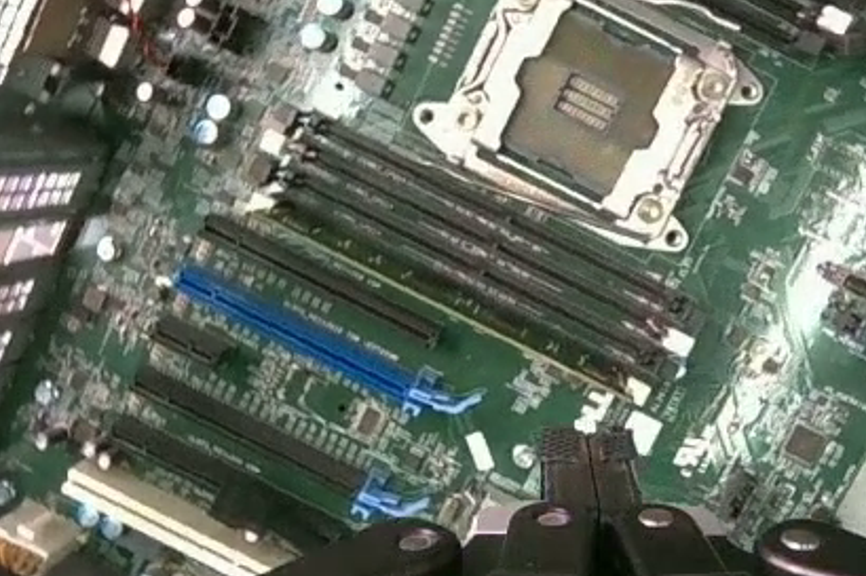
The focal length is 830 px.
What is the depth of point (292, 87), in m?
0.289
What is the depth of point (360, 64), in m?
0.287
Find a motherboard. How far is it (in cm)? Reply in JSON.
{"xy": [510, 148], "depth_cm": 28.4}
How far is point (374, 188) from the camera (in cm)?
28.7
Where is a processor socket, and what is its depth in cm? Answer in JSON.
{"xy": [586, 106], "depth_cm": 28.4}
